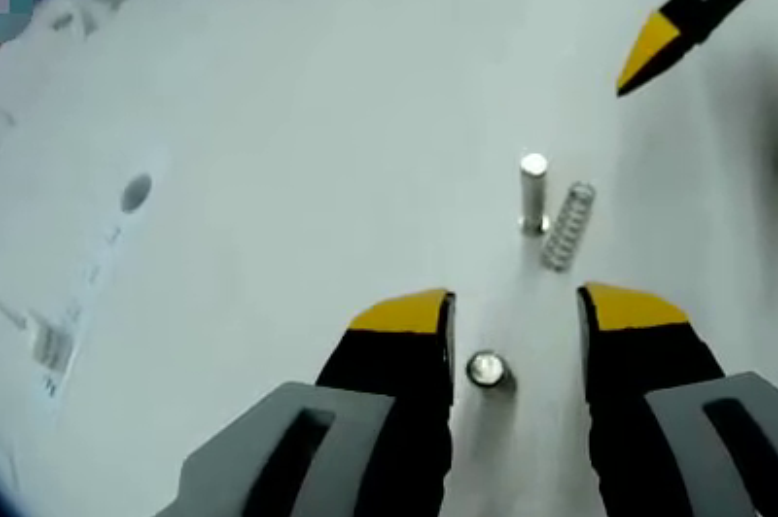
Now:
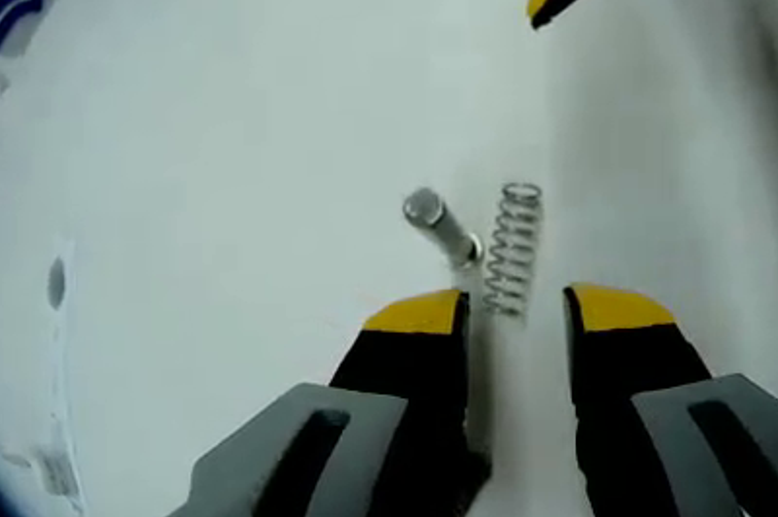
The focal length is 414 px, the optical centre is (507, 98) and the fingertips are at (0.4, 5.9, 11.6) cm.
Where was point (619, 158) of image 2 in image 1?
[650, 184]
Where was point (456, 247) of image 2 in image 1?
[535, 212]
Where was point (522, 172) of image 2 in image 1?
[583, 181]
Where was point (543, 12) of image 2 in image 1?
[625, 88]
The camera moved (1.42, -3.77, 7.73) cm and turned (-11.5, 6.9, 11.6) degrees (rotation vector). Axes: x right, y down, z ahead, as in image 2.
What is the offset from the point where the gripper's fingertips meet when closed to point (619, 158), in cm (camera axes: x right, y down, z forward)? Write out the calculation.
Same point in image 1: (650, 184)
Lens distortion: small
With the camera's turn undone = (650, 184) rotated by (11.5, -6.9, -11.6) degrees = (600, 75)
Disparity in y = 75 - 158 = -83 px
Pixels from centre = 75 - 98 = -23 px
Depth = (focal length * move down - pixels from centre * move ahead) / disparity = (414 * (-3.77) - (-23) * 7.73) / (-83) = (-1560.78 - (-177.79)) / (-83) = -1382.99 / (-83) = 16.7 cm
Right of the camera = (x - centre x) * depth / focal length = (619 - 507) * 16.7 / 414 = 4.5 cm
Down from the camera = (y - centre y) * depth / focal length = (158 - 98) * 16.7 / 414 = 2.4 cm
From the fingertips = (right, down, depth) - fingertips = (4.5, 2.4, 16.7) - (0.4, 5.9, 11.6) = (4.1, -3.5, 5.1) cm
Between the fingers? no
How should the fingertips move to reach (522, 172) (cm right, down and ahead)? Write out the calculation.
Same point in image 1: (583, 181)
Lens distortion: small
With the camera's turn undone = (583, 181) rotated by (11.5, -6.9, -11.6) degrees = (538, 85)
Disparity in y = 85 - 172 = -87 px
Pixels from centre = 85 - 98 = -13 px
Depth = (focal length * move down - pixels from centre * move ahead) / disparity = (414 * (-3.77) - (-13) * 7.73) / (-87) = (-1560.78 - (-100.49)) / (-87) = -1460.29 / (-87) = 16.8 cm
Right of the camera = (x - centre x) * depth / focal length = (522 - 507) * 16.8 / 414 = 0.6 cm
Down from the camera = (y - centre y) * depth / focal length = (172 - 98) * 16.8 / 414 = 3.0 cm
From the fingertips = (right, down, depth) - fingertips = (0.6, 3.0, 16.8) - (0.4, 5.9, 11.6) = (0.2, -2.9, 5.2) cm
Between the fingers? no
